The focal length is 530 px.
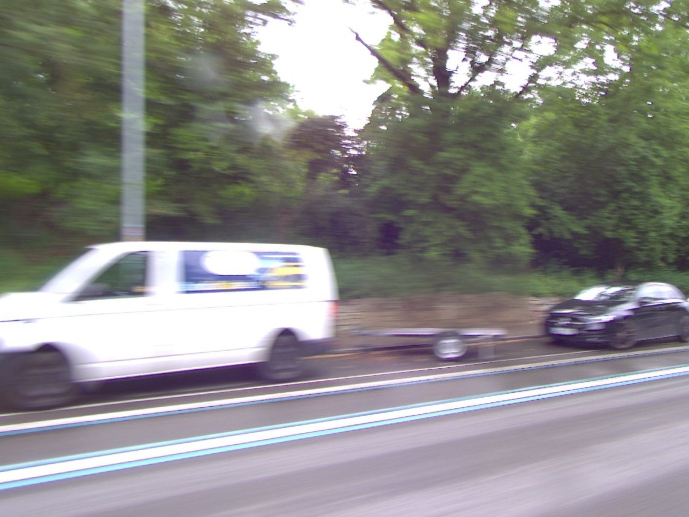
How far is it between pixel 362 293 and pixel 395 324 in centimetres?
335

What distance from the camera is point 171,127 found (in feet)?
43.5

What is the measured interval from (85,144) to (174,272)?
5944 mm

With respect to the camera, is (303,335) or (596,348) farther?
(596,348)

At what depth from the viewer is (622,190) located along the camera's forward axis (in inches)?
679

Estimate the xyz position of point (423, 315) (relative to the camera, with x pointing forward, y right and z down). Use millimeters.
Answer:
(9784, 1483, 1020)

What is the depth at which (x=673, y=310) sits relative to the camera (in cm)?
1226

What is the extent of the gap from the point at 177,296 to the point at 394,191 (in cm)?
1049

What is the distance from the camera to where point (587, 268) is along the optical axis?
18.9 meters

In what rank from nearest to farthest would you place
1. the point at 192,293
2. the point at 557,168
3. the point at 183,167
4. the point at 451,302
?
the point at 192,293 → the point at 451,302 → the point at 183,167 → the point at 557,168

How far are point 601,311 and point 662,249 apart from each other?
1251cm

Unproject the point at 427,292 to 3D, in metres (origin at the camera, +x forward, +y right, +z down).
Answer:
(9.81, 1.56, 0.62)

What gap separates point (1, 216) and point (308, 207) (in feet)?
24.5

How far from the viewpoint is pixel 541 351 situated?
9.82 meters

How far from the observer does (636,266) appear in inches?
827

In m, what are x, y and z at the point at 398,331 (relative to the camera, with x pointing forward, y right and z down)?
(10.08, 1.05, 1.35)

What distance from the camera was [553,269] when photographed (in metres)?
18.4

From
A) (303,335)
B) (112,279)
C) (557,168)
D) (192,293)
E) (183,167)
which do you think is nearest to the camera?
(112,279)

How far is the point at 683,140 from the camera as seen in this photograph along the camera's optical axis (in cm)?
1796

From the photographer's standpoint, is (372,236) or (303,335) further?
(372,236)

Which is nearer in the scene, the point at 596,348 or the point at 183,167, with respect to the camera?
the point at 596,348

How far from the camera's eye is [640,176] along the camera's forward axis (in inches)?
698

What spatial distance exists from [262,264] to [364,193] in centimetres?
782
